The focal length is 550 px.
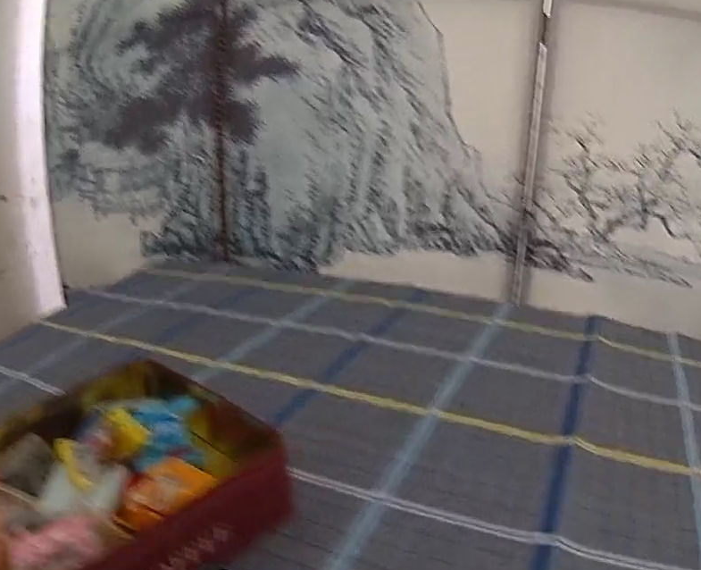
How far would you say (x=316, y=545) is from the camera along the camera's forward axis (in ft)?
0.803

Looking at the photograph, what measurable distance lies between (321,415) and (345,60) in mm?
623

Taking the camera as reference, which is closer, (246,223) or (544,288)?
(544,288)

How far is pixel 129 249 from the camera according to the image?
1.100 m

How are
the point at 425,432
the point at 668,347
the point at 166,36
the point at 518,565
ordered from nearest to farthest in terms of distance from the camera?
the point at 518,565 < the point at 425,432 < the point at 668,347 < the point at 166,36

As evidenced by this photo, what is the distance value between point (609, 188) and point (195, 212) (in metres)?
0.707

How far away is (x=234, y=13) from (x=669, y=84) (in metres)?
0.685

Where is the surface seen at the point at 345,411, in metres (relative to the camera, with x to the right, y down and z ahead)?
(-0.004, 0.085, 0.369)

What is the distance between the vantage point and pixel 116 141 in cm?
103.3

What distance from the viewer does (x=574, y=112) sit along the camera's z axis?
2.276 ft

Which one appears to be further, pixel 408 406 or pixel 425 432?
pixel 408 406

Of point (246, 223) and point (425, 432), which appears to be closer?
point (425, 432)

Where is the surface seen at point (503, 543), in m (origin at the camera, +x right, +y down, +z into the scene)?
(0.072, 0.124, 0.236)

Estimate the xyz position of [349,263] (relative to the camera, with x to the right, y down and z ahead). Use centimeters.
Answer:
(-0.2, -3.6, 90.3)

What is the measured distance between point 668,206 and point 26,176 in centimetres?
126.5

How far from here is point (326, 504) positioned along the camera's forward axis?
275mm

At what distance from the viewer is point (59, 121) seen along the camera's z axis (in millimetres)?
1090

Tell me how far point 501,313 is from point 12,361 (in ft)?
1.704

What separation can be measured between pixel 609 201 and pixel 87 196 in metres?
1.027

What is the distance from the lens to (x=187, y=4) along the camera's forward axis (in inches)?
34.80

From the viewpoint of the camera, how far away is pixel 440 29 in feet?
2.426

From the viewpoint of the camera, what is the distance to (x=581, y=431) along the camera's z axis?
0.326 meters

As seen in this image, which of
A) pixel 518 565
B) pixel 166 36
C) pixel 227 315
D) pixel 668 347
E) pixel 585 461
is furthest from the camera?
pixel 166 36
